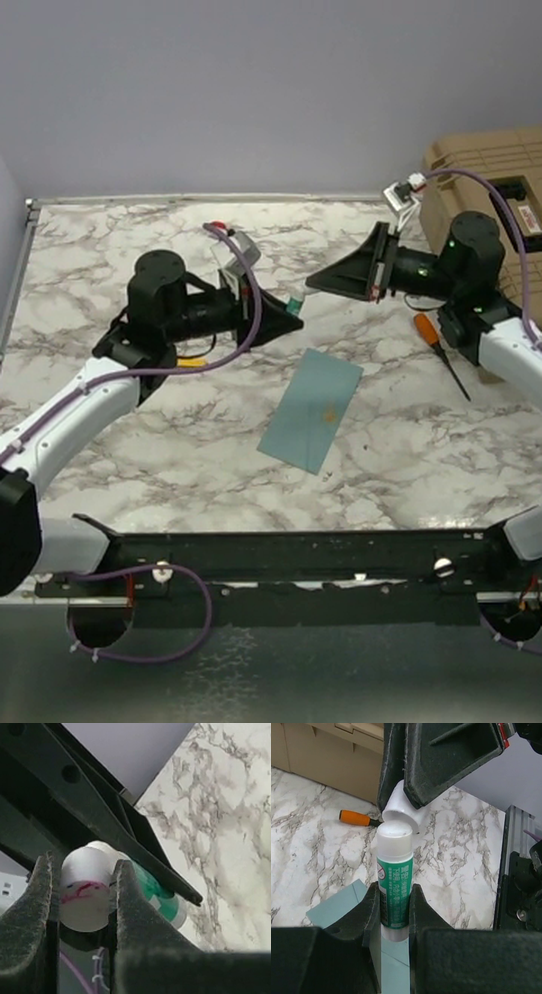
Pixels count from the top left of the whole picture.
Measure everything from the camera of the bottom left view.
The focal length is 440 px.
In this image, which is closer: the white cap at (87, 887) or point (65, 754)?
The closer one is the white cap at (87, 887).
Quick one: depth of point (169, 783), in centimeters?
It's roughly 73.7 centimeters from the lens.
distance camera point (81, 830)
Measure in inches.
Somewhere near 8.2 inches.
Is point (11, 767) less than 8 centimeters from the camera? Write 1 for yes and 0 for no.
0
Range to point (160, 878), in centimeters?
Estimated at 19.2 centimeters.
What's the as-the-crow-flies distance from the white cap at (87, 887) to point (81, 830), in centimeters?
They're about 7.5 centimeters apart.
